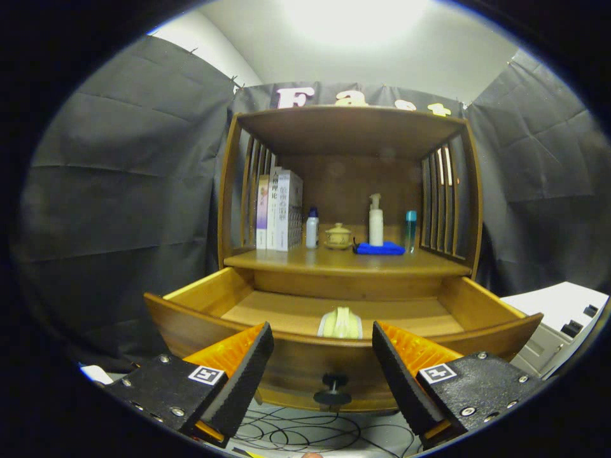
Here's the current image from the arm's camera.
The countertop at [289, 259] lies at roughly 0.457 m from the camera.
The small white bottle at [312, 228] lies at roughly 0.606 m from the camera.
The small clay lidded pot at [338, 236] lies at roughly 0.596 m from the camera.
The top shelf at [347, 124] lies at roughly 0.440 m from the camera.
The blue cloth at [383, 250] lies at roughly 0.529 m from the camera.
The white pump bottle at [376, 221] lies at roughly 0.608 m from the camera.
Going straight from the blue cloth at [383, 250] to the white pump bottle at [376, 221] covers 0.122 m.
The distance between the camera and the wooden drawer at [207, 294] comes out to 0.336 m.
